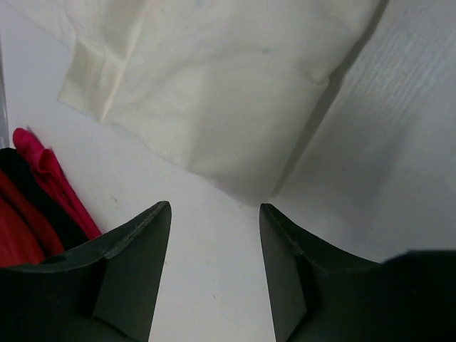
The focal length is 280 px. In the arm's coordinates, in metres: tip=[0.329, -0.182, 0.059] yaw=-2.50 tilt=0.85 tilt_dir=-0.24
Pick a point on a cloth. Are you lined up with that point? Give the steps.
Cloth: at (41, 159)
Where the gripper would land if it went straight down: (250, 190)
Offset right in the image ≈ -0.314 m
Offset up in the image ≈ -0.020 m, after correcting for the viewing angle (in raw pixels, the point is above the landing spot)
Image right, in the arm's axes = (cos(yaw), sin(yaw)) = (cos(-2.50), sin(-2.50)) = (-0.801, -0.598)
Image up, in the arm's axes = (-sin(yaw), cos(yaw)) = (0.598, -0.801)
Move = offset right × image right + offset up × image up = -0.314 × (-0.801, -0.598) + (-0.020) × (0.598, -0.801) = (0.240, 0.204) m
Target = tip + move = (0.329, -0.182) + (0.240, 0.204) = (0.569, 0.022) m
Length of the move = √(0.240² + 0.204²) = 0.315 m
Lined up (within 0.02 m)? 0.315 ≥ 0.02, so no
